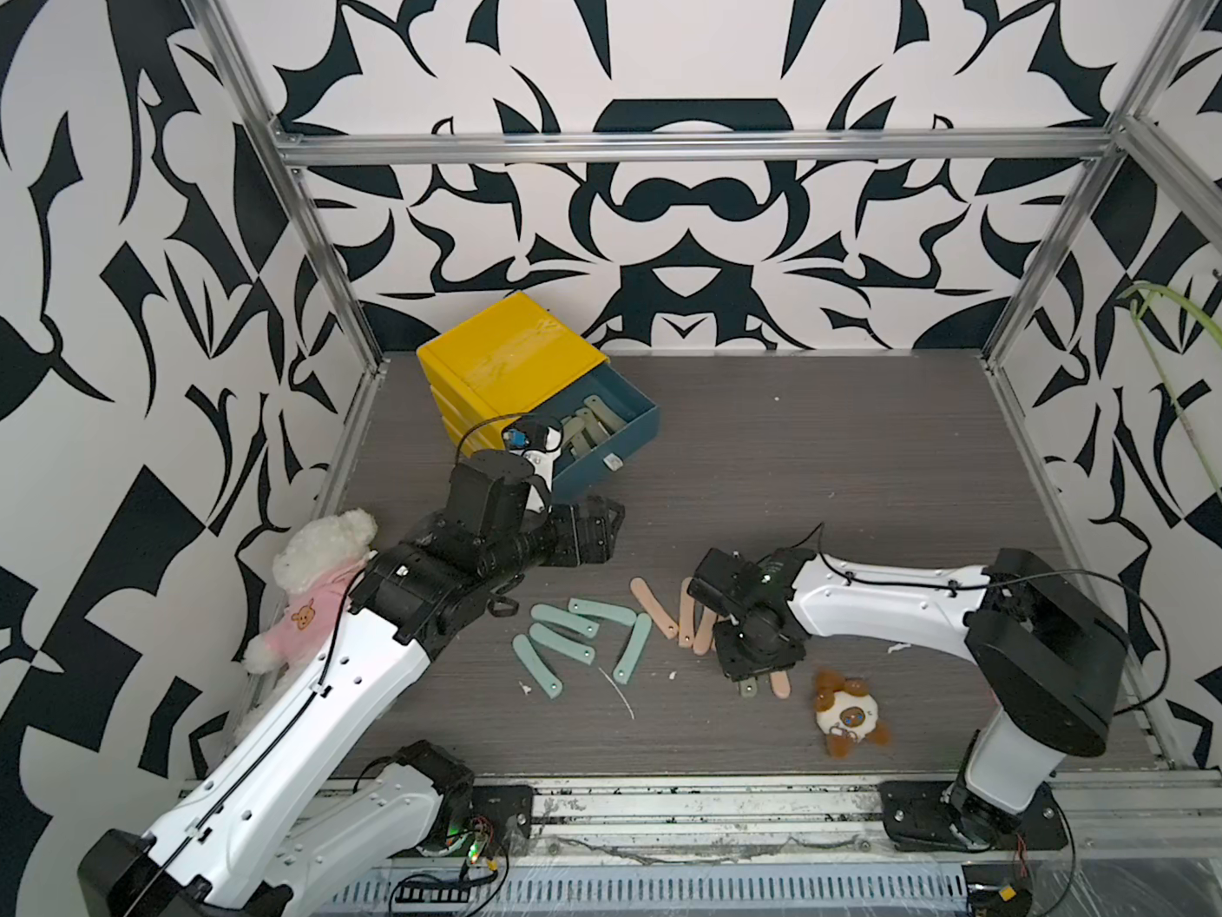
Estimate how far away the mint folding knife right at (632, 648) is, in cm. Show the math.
Edges: (617, 683), (648, 613)
True span ≈ 9.7 cm
Span in the image = √((648 − 617)² + (683 − 613)²) = 77 px
Focal length ≈ 660 px
Distance = focal length × true span ÷ span in the image = 660 × 9.7 ÷ 77 = 83.1 cm
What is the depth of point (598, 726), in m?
0.83
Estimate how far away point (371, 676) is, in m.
0.46
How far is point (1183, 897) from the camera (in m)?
0.71
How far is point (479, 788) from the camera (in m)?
0.77
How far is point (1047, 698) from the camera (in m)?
0.45
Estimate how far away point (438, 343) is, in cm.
93.0
